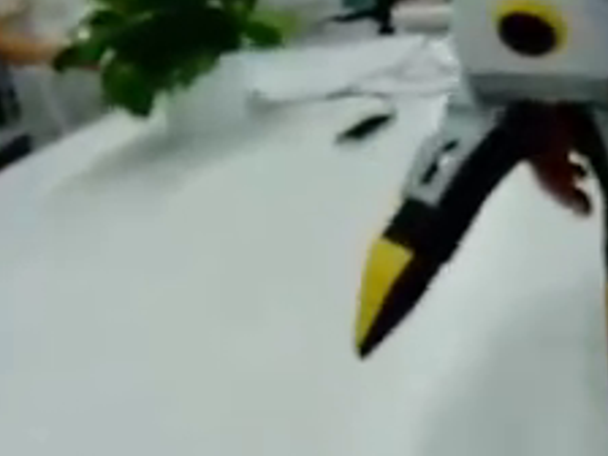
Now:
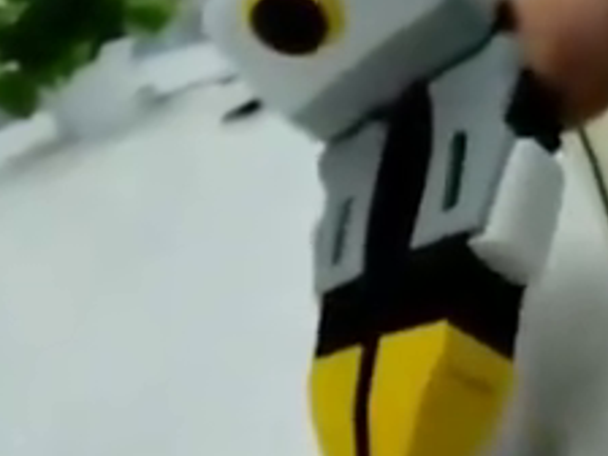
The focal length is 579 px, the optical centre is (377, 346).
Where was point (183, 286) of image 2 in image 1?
[317, 296]
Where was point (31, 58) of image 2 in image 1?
[150, 63]
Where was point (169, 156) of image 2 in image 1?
[287, 169]
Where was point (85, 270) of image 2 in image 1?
[223, 271]
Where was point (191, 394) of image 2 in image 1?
[333, 387]
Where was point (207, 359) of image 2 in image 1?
[345, 359]
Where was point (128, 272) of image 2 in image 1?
[265, 278]
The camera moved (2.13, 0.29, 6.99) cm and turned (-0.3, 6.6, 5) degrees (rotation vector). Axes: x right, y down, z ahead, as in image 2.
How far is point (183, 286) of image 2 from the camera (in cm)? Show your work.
Same point in image 1: (317, 296)
Lens distortion: too large to triangulate
Depth by eye ~ 31.2 cm
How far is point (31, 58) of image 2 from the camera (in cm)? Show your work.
Same point in image 1: (150, 63)
Lens distortion: too large to triangulate
Depth by eye ~ 59.4 cm
